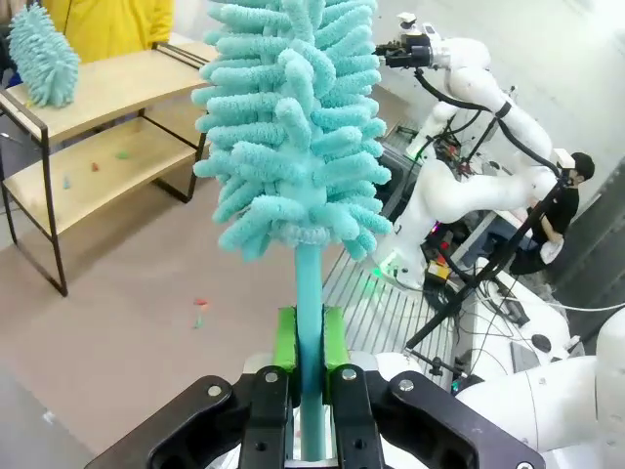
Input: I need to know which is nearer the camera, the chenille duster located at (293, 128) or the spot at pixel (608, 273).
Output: The chenille duster located at (293, 128).
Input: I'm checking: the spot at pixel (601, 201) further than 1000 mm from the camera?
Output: Yes.
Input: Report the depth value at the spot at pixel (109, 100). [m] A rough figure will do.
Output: 0.46 m.
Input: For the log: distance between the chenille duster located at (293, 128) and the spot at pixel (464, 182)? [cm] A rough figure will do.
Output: 102 cm.
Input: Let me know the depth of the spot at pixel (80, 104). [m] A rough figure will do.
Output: 0.42 m.
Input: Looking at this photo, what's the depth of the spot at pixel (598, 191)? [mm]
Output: 3060 mm.
